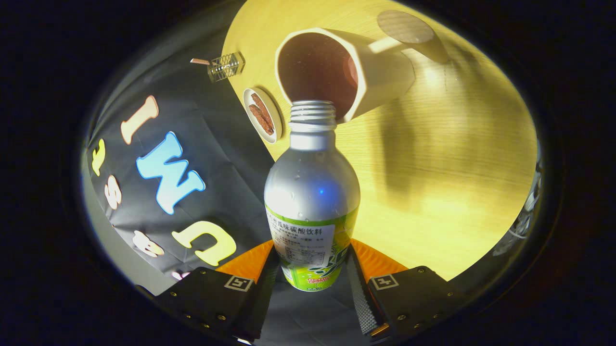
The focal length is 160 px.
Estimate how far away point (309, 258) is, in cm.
9.5
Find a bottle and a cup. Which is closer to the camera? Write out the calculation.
Bottle: pixel (311, 183), depth ~ 7.8 cm
Cup: pixel (343, 70), depth ~ 13.6 cm
Depths: 7.8 < 13.6
Answer: bottle
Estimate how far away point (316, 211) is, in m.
0.08
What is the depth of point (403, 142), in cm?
18.8
